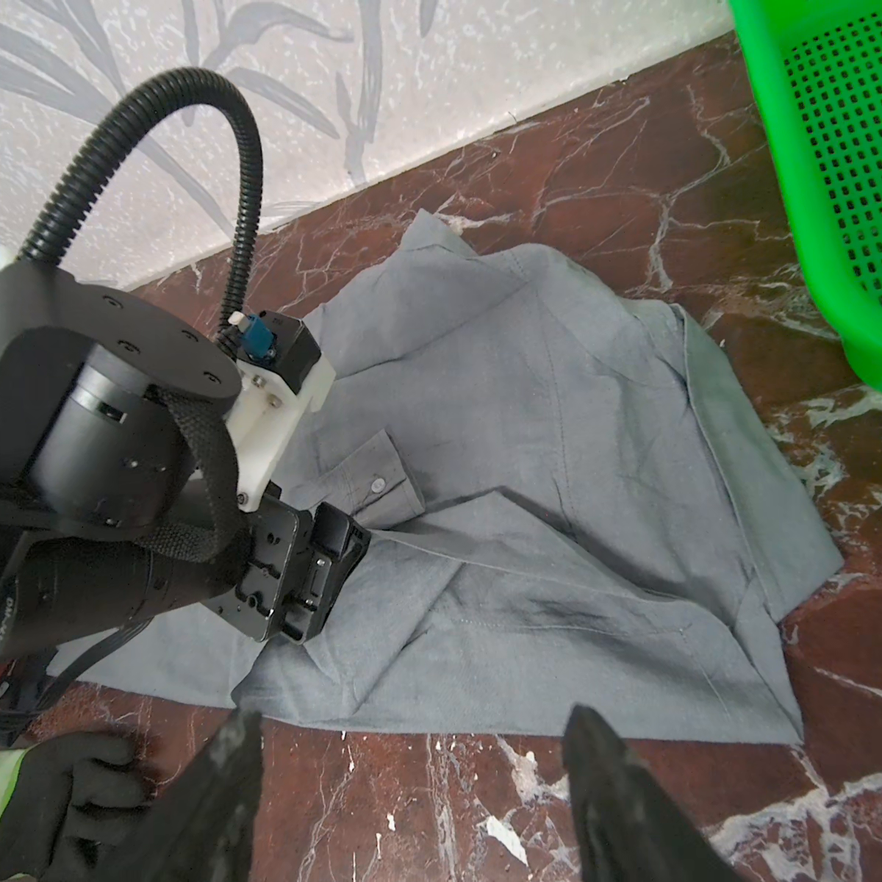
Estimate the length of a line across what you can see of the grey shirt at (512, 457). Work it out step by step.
Actual size ≈ 30.2 cm
Edges: (451, 733), (559, 252)
Apparent size = √((559 − 451)² + (733 − 252)²) = 493 px
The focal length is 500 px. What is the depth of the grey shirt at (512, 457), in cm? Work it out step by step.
Distance from the camera = focal length × actual size / apparent size = 500 × 30.2 / 493 = 30.6 cm
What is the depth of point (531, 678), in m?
0.298
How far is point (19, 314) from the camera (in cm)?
12.9
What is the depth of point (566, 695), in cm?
28.7
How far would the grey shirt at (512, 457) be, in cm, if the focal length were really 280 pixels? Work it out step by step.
Distance from the camera = focal length × actual size / apparent size = 280 × 30.2 / 493 = 17.2 cm
